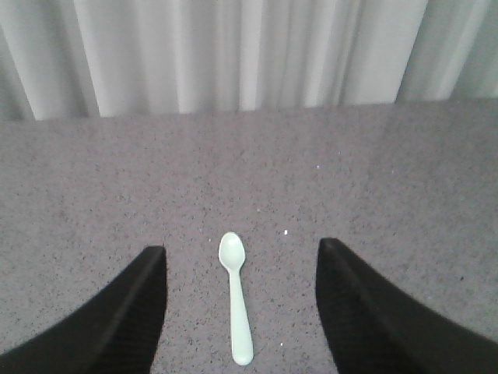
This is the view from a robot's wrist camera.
State the lateral offset of the spoon with respect to the gripper tips. In millimeters, please. Leave out the unit. Positive means left.
6

Report the distance the spoon lies ahead of the fingertips along the gripper's heading. In millimeters, please. Leave out the unit.
289

